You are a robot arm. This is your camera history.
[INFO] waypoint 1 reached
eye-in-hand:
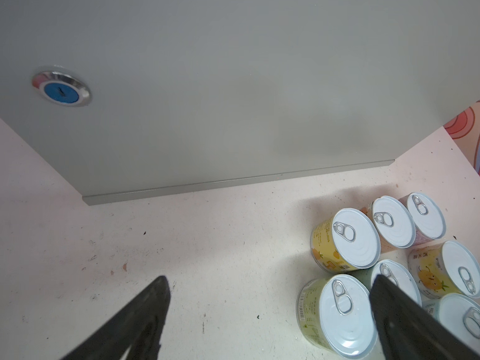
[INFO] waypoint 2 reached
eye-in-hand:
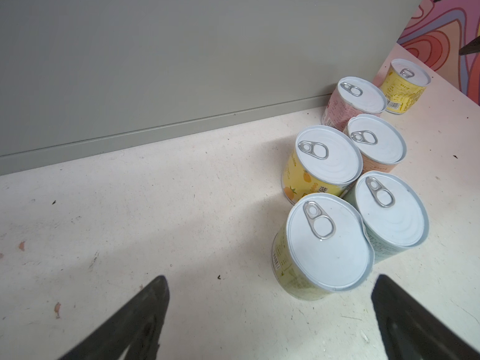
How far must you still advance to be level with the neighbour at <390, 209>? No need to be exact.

0.10 m in the pointing direction.

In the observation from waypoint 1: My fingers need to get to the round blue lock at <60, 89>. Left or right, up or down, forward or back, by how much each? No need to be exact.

The move is 0.13 m left, 0.07 m up and 0.08 m forward.

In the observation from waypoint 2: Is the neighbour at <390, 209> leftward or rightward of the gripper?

Pretty sure it's right.

